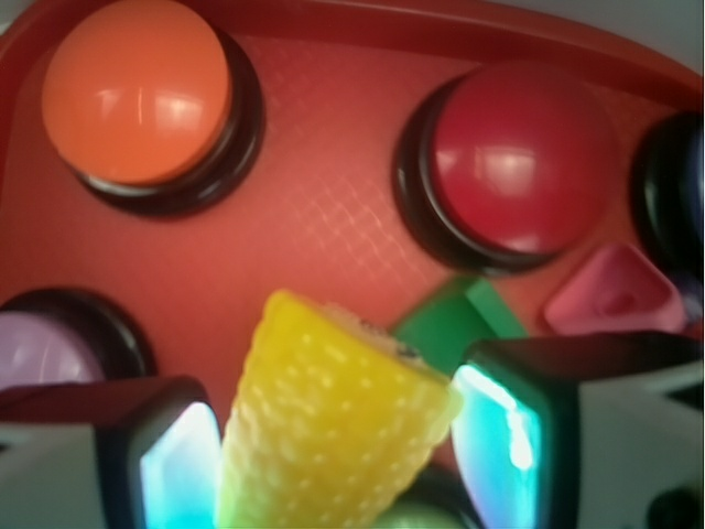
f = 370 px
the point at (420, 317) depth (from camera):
14.4cm
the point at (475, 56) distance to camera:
15.5cm
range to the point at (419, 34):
14.8cm
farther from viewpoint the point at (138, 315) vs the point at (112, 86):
The point at (138, 315)
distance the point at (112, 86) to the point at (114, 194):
3.9cm
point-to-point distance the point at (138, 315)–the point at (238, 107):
9.6cm
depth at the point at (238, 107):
13.2cm
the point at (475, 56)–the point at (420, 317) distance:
11.7cm
